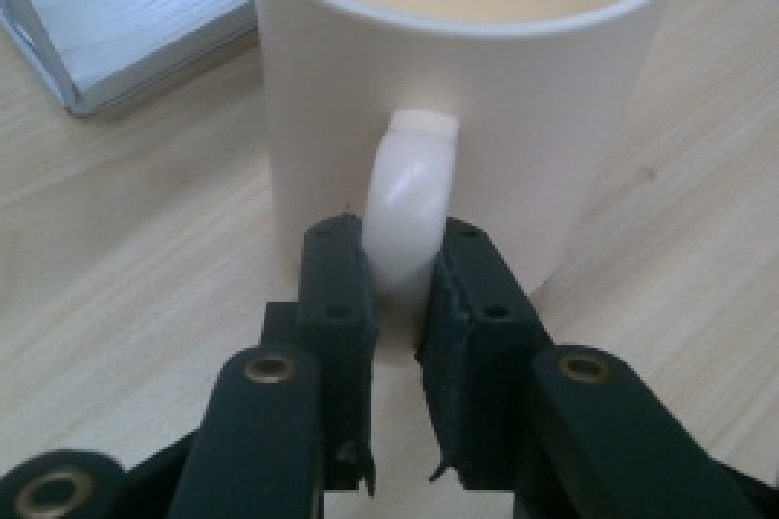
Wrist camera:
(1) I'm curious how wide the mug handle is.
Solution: 1.1 cm, roughly.
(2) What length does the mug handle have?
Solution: 3.4 cm or so.
